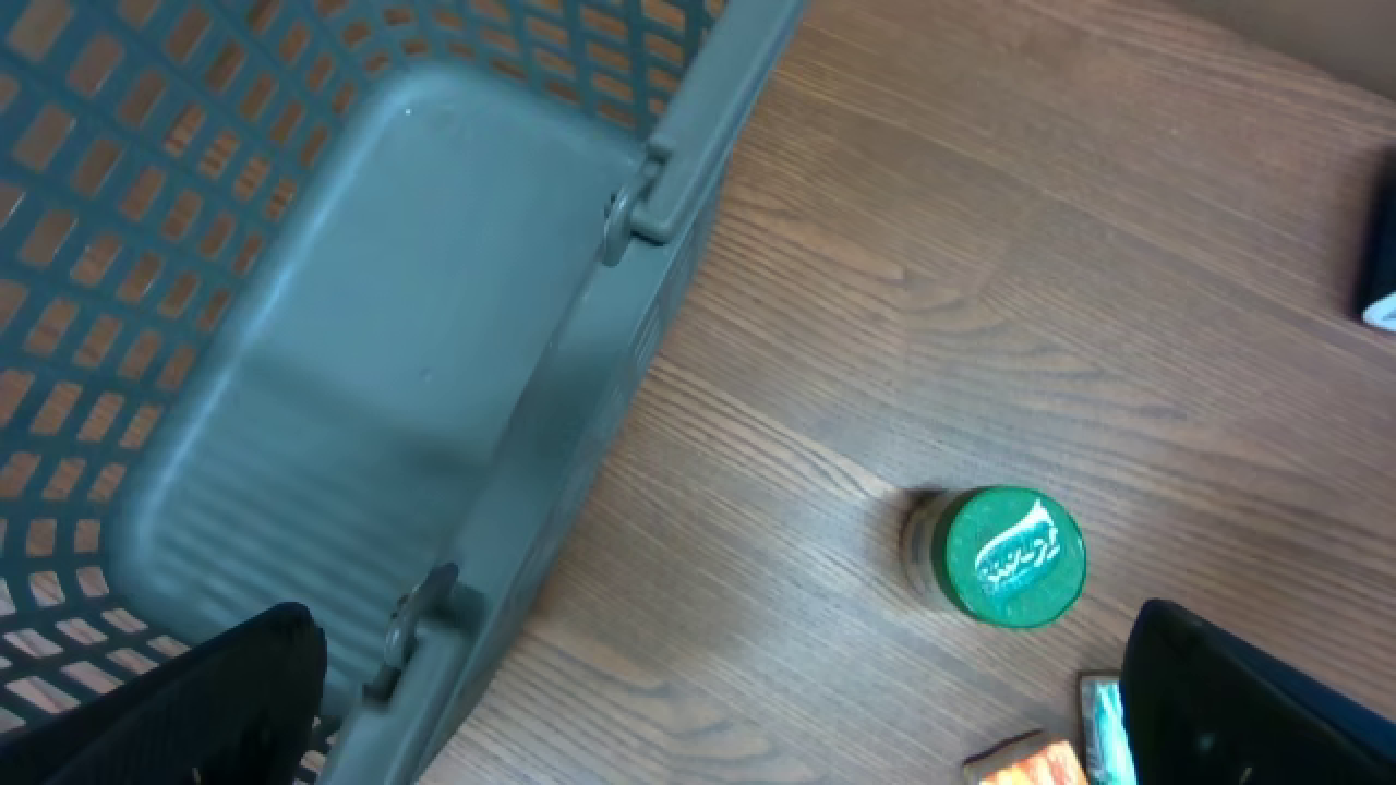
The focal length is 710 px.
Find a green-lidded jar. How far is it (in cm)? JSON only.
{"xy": [991, 537], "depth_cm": 32.6}
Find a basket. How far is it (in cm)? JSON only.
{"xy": [360, 199], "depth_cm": 44.2}
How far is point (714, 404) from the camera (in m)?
0.43
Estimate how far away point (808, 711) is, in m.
0.40
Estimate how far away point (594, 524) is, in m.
0.41
